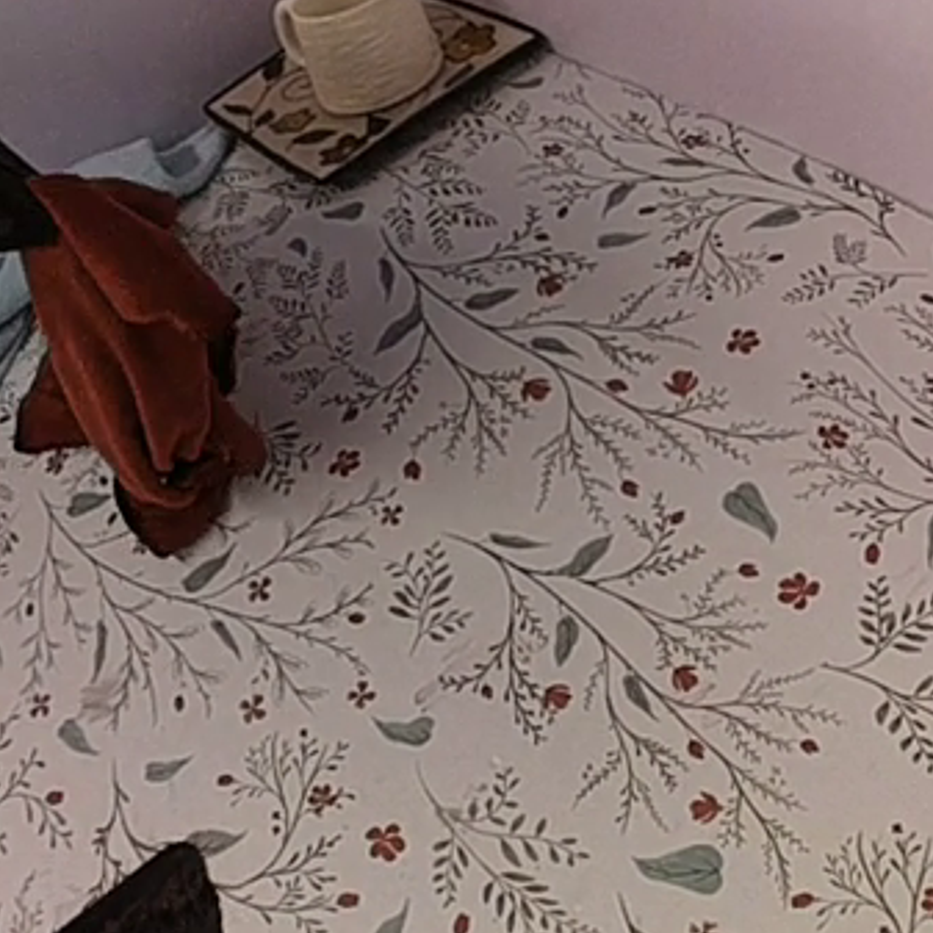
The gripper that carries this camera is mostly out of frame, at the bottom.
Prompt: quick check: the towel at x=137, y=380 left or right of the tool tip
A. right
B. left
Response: B. left

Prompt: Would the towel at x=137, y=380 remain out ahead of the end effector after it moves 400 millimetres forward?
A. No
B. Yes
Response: A. No

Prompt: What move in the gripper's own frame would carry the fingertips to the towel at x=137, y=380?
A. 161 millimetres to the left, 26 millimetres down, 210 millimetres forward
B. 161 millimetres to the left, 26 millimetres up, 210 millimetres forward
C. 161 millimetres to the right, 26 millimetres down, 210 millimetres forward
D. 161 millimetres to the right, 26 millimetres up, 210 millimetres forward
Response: A. 161 millimetres to the left, 26 millimetres down, 210 millimetres forward

